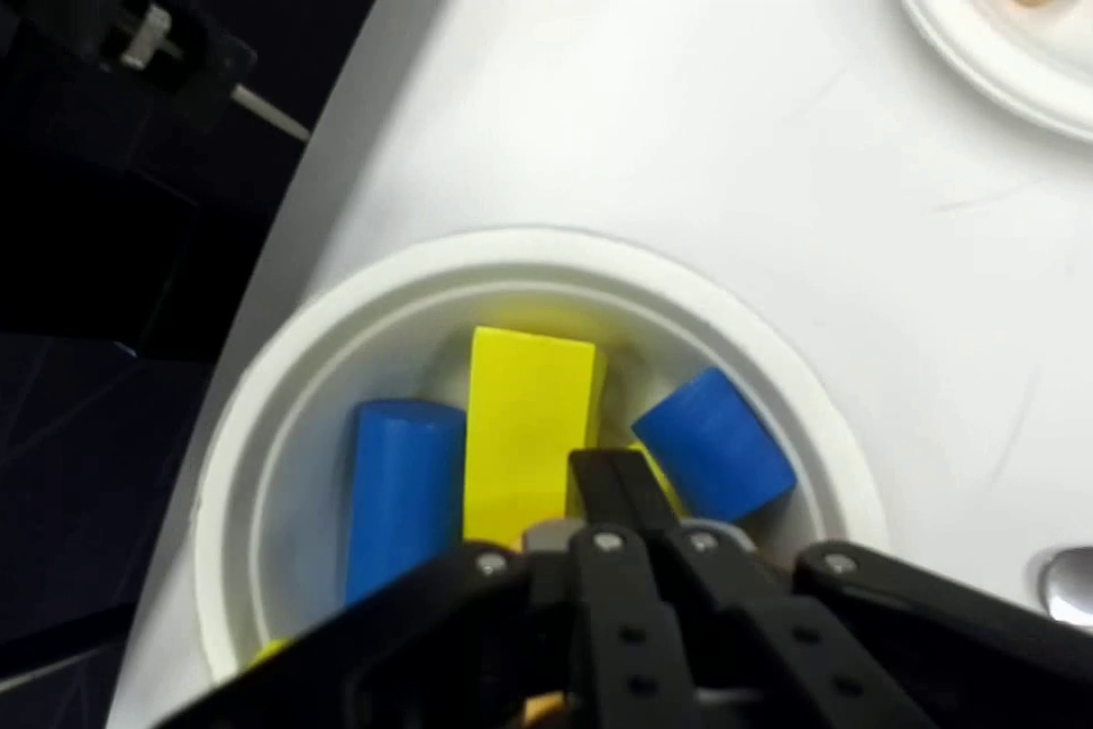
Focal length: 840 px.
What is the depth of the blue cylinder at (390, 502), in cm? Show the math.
Real span ~ 2.9 cm
Edges: (347, 501), (461, 505)
Apparent span = sqrt((461 - 347)**2 + (505 - 501)**2) = 114 px
Distance = focal length * real span / apparent span = 840 * 2.9 / 114 = 21.4 cm
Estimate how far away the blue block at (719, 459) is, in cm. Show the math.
Real span ~ 3.1 cm
Edges: (674, 391), (756, 513)
Apparent span = sqrt((756 - 674)**2 + (513 - 391)**2) = 147 px
Distance = focal length * real span / apparent span = 840 * 3.1 / 147 = 17.7 cm
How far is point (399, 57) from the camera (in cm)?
24.9
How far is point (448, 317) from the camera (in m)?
0.200
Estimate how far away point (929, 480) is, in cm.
21.3
